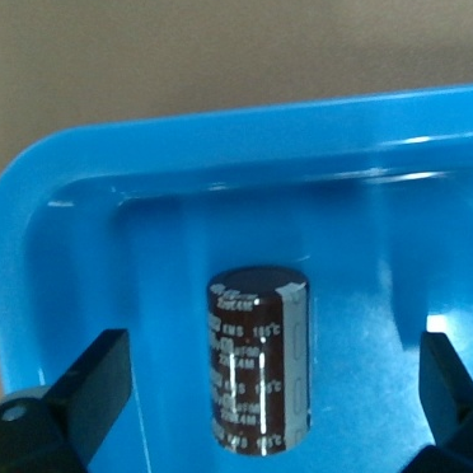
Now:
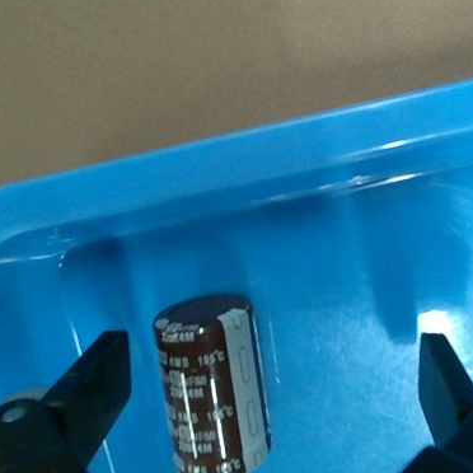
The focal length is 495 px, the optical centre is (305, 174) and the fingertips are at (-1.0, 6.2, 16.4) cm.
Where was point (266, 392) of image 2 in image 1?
[311, 371]
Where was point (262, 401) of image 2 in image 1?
[308, 380]
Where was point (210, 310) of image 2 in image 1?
[268, 282]
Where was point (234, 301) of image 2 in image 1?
[292, 275]
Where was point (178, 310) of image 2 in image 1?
[235, 277]
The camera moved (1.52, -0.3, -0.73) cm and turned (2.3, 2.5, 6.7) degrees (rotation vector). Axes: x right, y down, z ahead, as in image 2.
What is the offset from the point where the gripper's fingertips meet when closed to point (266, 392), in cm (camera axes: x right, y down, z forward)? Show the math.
Match in image 1: (311, 371)
Lens distortion: small
Corrected for the turn = (311, 371) rotated by (-2.3, -2.5, -6.7) degrees = (314, 393)
Shift in x = 314 − 266 = 48 px
Pixels from centre = 314 − 305 = 9 px
Depth = (focal length × move right − pixels from centre × move ahead) ÷ shift = (495 × 1.52 − 9 × (-0.73)) ÷ 48 = (752.4 − (-6.57)) ÷ 48 = 758.97 ÷ 48 = 15.8 cm
Right of the camera = (x − centre x) × depth ÷ focal length = (266 − 305) × 15.8 ÷ 495 = -1.2 cm
Down from the camera = (y − centre y) × depth ÷ focal length = (392 − 174) × 15.8 ÷ 495 = 7.0 cm
Offset = (right, down, depth) − fingertips = (-1.2, 7.0, 15.8) − (-1.0, 6.2, 16.4) = (-0.2, 0.8, -0.6) cm
Between the fingers? yes
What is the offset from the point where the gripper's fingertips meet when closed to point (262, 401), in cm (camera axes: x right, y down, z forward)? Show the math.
Match in image 1: (308, 380)
Lens distortion: small
Corrected for the turn = (308, 380) rotated by (-2.3, -2.5, -6.7) degrees = (312, 403)
Shift in x = 312 − 262 = 50 px
Pixels from centre = 312 − 305 = 7 px
Depth = (focal length × move right − pixels from centre × move ahead) ÷ shift = (495 × 1.52 − 7 × (-0.73)) ÷ 50 = (752.4 − (-5.11)) ÷ 50 = 757.51 ÷ 50 = 15.2 cm
Right of the camera = (x − centre x) × depth ÷ focal length = (262 − 305) × 15.2 ÷ 495 = -1.3 cm
Down from the camera = (y − centre y) × depth ÷ focal length = (401 − 174) × 15.2 ÷ 495 = 7.0 cm
Offset = (right, down, depth) − fingertips = (-1.3, 7.0, 15.2) − (-1.0, 6.2, 16.4) = (-0.3, 0.8, -1.2) cm
Between the fingers? yes
